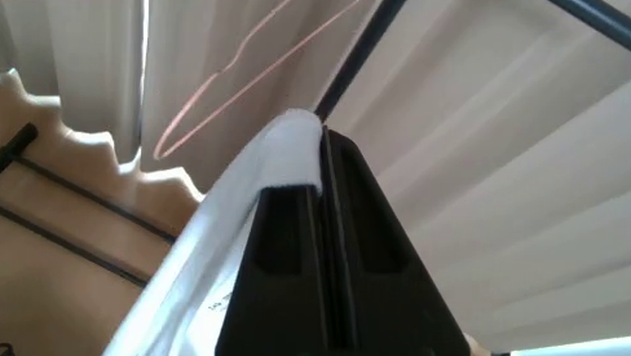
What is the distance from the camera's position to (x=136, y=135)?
1233mm

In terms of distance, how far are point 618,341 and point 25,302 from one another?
1.591m

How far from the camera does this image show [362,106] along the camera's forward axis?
0.903 metres

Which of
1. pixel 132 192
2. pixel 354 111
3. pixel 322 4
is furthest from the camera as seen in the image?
pixel 132 192

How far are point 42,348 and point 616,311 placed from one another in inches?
57.42

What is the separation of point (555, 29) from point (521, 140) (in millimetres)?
231

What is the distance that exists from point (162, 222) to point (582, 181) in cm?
112.3

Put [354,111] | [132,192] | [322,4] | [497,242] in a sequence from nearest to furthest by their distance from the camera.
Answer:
[322,4]
[354,111]
[497,242]
[132,192]

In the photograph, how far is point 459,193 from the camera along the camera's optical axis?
96.3cm

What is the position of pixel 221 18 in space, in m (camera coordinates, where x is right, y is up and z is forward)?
(-0.184, 0.311, 0.798)

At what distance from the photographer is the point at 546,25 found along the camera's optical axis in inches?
24.26

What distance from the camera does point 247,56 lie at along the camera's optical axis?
856mm

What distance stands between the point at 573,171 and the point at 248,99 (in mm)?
681

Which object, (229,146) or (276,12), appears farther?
(229,146)

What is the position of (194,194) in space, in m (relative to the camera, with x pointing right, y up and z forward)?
(-0.415, -0.059, 1.410)

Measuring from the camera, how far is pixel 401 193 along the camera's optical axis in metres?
1.057

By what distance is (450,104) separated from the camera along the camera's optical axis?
2.594 ft

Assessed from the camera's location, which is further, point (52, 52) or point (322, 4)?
point (52, 52)

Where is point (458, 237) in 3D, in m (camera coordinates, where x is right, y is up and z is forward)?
(0.360, -0.151, 1.099)

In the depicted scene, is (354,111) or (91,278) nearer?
(354,111)

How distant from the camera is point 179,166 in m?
1.353

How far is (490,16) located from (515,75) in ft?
0.373

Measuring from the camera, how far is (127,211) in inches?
50.80
